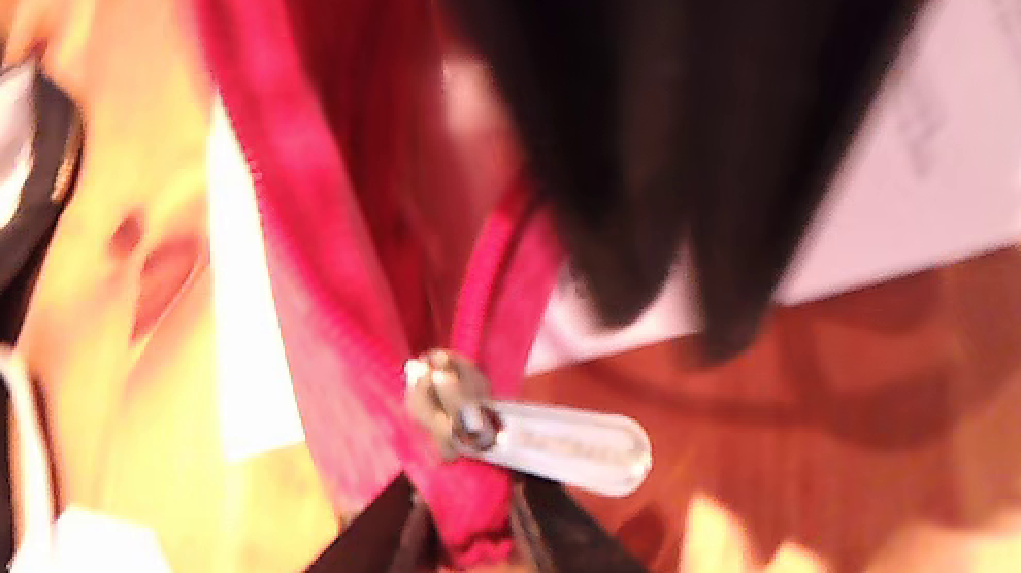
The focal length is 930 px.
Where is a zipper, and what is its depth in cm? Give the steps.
Pixel: (597, 452)
Edge pixels: (406, 389), (643, 479)
Apparent size = √((643 − 406)² + (479 − 389)²) = 254 px
Real size ≈ 3.3 cm
Distance from the camera = focal length × real size ÷ apparent size = 930 × 3.3 ÷ 254 = 12.1 cm
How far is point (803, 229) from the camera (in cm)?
9.6
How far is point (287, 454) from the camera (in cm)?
26.3
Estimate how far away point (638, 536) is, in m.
0.21
